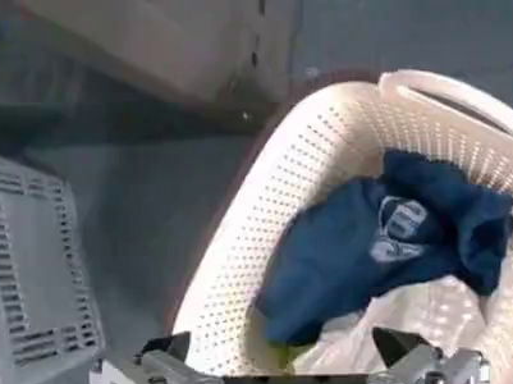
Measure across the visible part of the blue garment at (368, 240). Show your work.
Physical span ~ 23.7 cm
Endpoints: (273, 266), (512, 202)
Span in the image = sqrt((512 - 273)**2 + (266 - 202)**2) = 247 px
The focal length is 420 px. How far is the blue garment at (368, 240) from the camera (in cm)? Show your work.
Distance from the camera = focal length * physical span / span in the image = 420 * 23.7 / 247 = 40.3 cm
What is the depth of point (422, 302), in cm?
40.6
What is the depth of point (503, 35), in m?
0.44
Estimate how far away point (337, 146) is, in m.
0.42
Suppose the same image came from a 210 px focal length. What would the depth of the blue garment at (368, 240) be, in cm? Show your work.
Distance from the camera = focal length * physical span / span in the image = 210 * 23.7 / 247 = 20.1 cm
